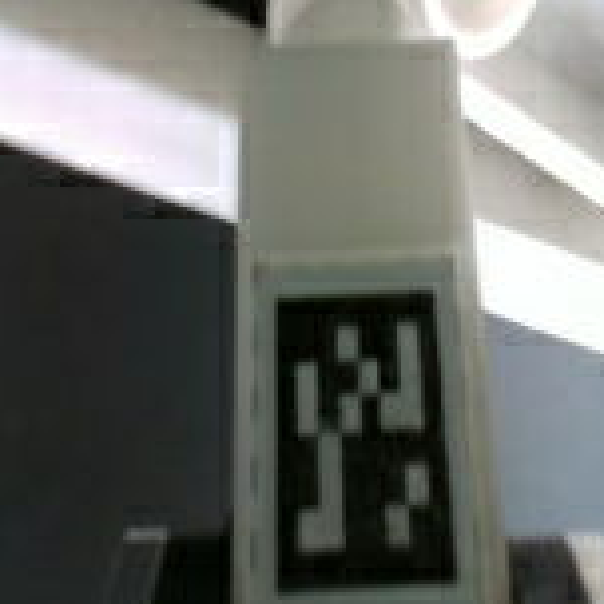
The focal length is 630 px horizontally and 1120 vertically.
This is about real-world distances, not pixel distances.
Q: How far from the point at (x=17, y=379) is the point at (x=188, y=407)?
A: 6.5 cm.
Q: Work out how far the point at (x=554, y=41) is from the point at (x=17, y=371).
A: 20.5 cm.
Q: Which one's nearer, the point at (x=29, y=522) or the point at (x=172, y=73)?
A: The point at (x=172, y=73).
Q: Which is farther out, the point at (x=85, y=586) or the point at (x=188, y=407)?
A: The point at (x=85, y=586).
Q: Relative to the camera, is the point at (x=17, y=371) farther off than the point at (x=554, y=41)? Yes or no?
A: Yes.
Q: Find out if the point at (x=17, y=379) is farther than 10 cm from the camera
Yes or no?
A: Yes.
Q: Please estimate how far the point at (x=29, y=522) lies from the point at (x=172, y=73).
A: 16.8 cm.
